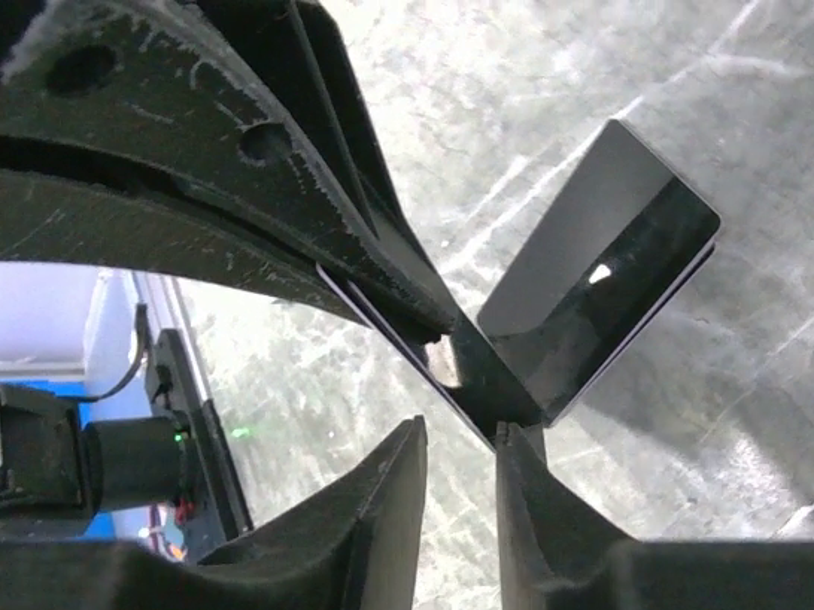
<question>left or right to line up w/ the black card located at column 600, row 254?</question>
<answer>Right for the black card located at column 600, row 254.</answer>
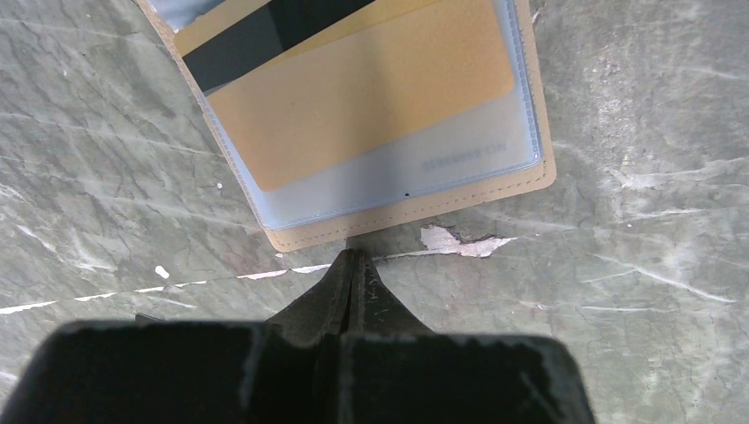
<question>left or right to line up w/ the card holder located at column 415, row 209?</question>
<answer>Right for the card holder located at column 415, row 209.</answer>
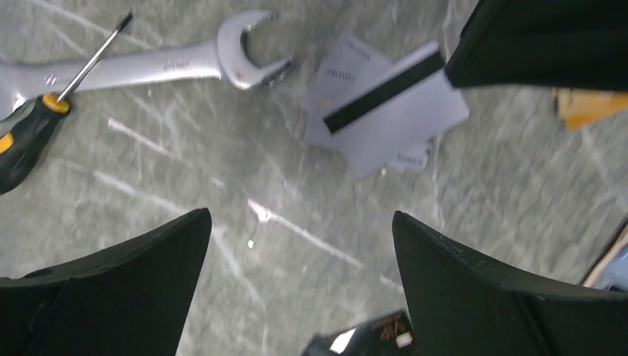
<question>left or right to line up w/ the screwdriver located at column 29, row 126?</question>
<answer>Left for the screwdriver located at column 29, row 126.</answer>
